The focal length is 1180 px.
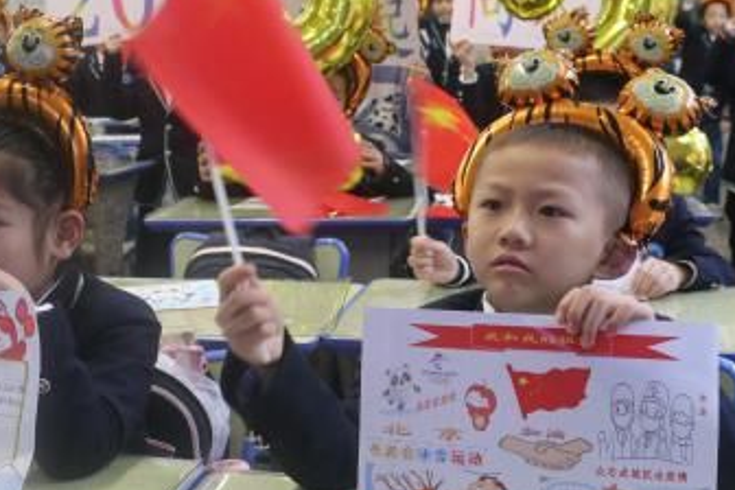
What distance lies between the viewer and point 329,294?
245cm

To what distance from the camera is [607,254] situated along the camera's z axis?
1.32 m

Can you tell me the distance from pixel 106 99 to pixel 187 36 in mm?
3493

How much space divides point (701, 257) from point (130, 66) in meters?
2.32

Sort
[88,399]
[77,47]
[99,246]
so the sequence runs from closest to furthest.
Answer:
[88,399], [77,47], [99,246]

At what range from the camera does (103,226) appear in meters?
5.01

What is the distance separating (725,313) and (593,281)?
3.32 ft

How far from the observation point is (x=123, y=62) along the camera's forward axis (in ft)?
13.5

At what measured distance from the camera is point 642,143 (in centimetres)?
136

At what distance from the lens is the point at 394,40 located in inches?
151

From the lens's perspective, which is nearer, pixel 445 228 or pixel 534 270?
pixel 534 270

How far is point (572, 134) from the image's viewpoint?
1327 mm

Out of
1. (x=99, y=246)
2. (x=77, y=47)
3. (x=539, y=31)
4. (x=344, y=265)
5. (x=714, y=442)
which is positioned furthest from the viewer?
(x=99, y=246)

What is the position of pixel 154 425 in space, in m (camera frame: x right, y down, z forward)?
(-0.28, 0.24, 1.56)

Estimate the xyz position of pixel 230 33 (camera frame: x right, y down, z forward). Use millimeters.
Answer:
(-106, -163, 899)

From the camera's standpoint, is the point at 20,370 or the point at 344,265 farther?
the point at 344,265

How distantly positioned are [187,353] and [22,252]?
1.32ft

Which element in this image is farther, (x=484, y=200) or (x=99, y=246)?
(x=99, y=246)

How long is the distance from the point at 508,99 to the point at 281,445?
2.12 ft

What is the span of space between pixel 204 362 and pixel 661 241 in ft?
3.65

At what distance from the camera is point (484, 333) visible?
1.03 m

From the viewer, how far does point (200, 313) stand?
223 cm

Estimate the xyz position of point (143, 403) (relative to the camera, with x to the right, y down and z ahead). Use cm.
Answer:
(-27, 19, 139)
